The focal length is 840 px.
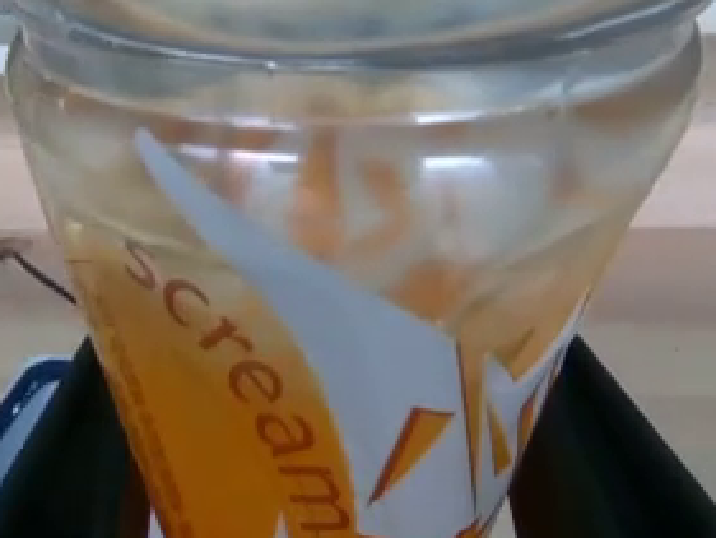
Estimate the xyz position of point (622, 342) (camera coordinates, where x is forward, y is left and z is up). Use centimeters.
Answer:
(48.6, -14.9, -4.3)

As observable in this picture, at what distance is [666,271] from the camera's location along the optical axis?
0.553 m

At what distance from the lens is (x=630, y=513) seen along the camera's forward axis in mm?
89

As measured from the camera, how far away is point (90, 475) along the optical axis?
3.45 inches

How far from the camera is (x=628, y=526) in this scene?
8.7cm

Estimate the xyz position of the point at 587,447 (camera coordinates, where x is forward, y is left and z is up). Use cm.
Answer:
(9.6, -2.6, -2.0)

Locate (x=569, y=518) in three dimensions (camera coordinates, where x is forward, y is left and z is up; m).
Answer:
(0.090, -0.023, -0.027)

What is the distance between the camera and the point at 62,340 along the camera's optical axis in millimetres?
530

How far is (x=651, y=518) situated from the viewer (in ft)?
0.287

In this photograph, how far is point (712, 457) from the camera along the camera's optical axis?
39.7cm

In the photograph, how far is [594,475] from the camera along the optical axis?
9.2cm

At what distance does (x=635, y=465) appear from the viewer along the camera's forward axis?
0.092 meters
